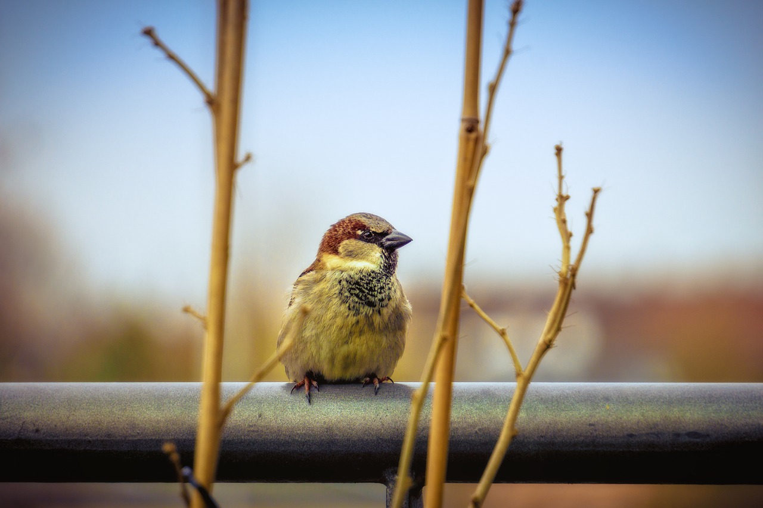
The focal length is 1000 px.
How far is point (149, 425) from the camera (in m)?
0.317
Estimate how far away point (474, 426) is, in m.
0.318
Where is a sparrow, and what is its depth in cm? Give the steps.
Location: (349, 307)
Endpoints: (309, 402), (375, 216)
Apparent span = √((375 − 309)² + (402 − 216)²) = 197 px
True span ≈ 9.3 cm
Depth = focal length × true span ÷ apparent span = 1000 × 9.3 ÷ 197 = 47.2 cm
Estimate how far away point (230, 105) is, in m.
0.229
